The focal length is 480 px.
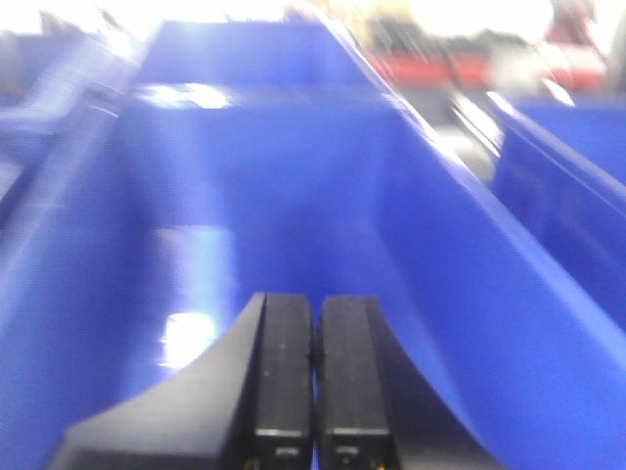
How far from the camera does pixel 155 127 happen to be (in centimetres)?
54.9

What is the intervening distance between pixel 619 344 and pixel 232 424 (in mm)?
274

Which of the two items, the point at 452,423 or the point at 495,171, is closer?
the point at 452,423

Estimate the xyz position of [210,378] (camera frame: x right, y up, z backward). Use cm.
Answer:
(-1.5, -2.8, -8.2)

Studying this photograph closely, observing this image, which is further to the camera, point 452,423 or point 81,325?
point 81,325

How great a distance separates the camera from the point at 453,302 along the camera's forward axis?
0.436 metres

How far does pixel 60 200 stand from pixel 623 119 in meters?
0.677

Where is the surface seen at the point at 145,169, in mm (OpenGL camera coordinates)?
(-183, 51, -569)

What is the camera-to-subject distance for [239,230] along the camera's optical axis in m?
0.625

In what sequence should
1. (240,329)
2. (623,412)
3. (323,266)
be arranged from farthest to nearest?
1. (323,266)
2. (623,412)
3. (240,329)

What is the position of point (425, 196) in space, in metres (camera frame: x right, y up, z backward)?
(0.127, 0.017, -0.494)

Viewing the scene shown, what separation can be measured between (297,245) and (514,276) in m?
0.303

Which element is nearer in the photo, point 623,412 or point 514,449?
point 623,412

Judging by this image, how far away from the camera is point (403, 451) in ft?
0.222

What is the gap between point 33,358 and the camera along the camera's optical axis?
0.289 metres

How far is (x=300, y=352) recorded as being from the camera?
0.327 feet

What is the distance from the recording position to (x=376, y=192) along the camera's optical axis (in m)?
0.627

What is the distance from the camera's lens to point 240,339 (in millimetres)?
98

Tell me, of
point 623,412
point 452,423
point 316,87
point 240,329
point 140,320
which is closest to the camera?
point 452,423

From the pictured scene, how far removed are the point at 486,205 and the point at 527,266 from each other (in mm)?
73

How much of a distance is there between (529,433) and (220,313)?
0.296 meters

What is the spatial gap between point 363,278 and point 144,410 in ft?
1.638

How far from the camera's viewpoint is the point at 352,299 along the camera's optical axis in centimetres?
11.7
